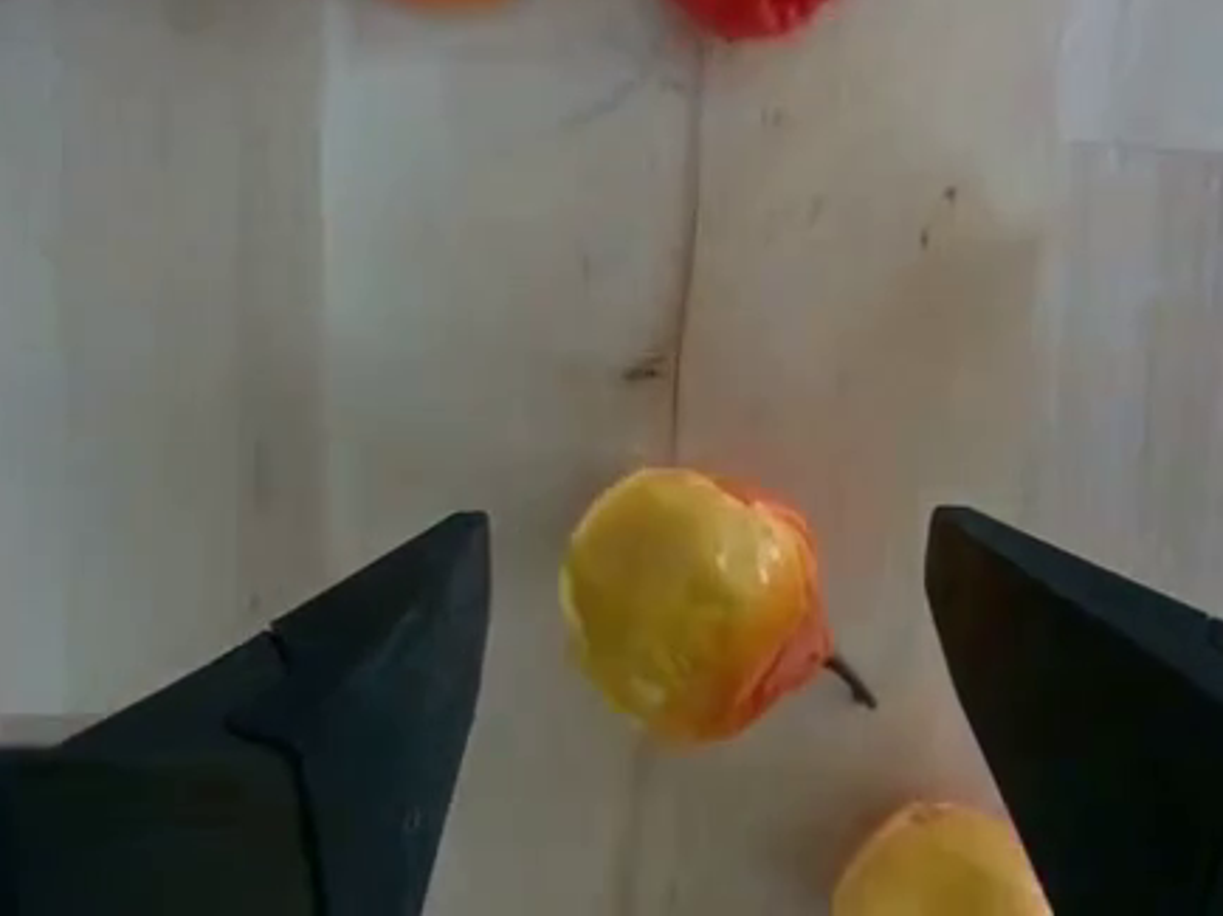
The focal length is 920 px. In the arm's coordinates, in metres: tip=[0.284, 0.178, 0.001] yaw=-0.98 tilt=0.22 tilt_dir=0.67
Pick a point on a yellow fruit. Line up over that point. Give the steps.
Yellow fruit: at (688, 573)
Where the gripper would land: (733, 564)
Offset right in the picture ≈ -0.006 m
Offset up in the picture ≈ 0.003 m
Picture right, in the arm's axes = (cos(yaw), sin(yaw)) = (cos(-0.98), sin(-0.98)) = (0.557, -0.830)
Picture up, in the arm's axes = (-sin(yaw), cos(yaw)) = (0.830, 0.557)
Move = offset right × picture right + offset up × picture up = -0.006 × (0.557, -0.830) + 0.003 × (0.830, 0.557) = (-0.001, 0.007) m
Goal = tip + move = (0.284, 0.178) + (-0.001, 0.007) = (0.283, 0.185) m
Distance to move = √((-0.001)² + 0.007²) = 0.007 m
Lined up already (within 0.02 m)? 0.007 < 0.02, so yes
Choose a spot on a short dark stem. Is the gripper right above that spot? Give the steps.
Short dark stem: at (838, 666)
Where the gripper would land: (733, 564)
Offset right in the picture ≈ 0.015 m
Offset up in the picture ≈ -0.019 m
Picture right, in the arm's axes = (cos(yaw), sin(yaw)) = (cos(-0.98), sin(-0.98)) = (0.557, -0.830)
Picture up, in the arm's axes = (-sin(yaw), cos(yaw)) = (0.830, 0.557)
Move = offset right × picture right + offset up × picture up = 0.015 × (0.557, -0.830) + (-0.019) × (0.830, 0.557) = (-0.007, -0.023) m
Goal = tip + move = (0.284, 0.178) + (-0.007, -0.023) = (0.277, 0.155) m
Distance to move = √((-0.007)² + (-0.023)²) = 0.024 m
Lined up (within 0.02 m)? 0.024 ≥ 0.02, so no
